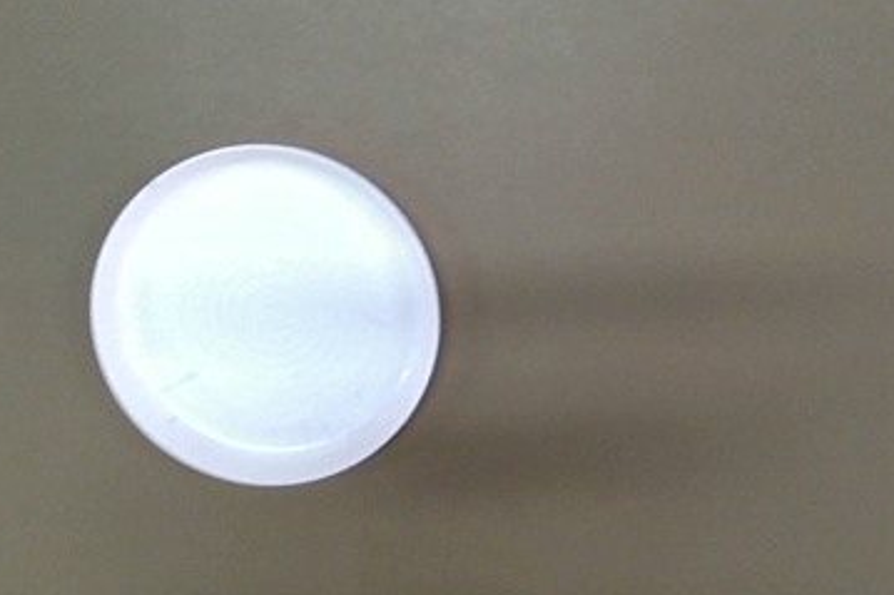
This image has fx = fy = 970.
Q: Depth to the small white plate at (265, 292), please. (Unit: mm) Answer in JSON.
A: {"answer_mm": 525}
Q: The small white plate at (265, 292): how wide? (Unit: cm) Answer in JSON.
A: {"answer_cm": 18.6}
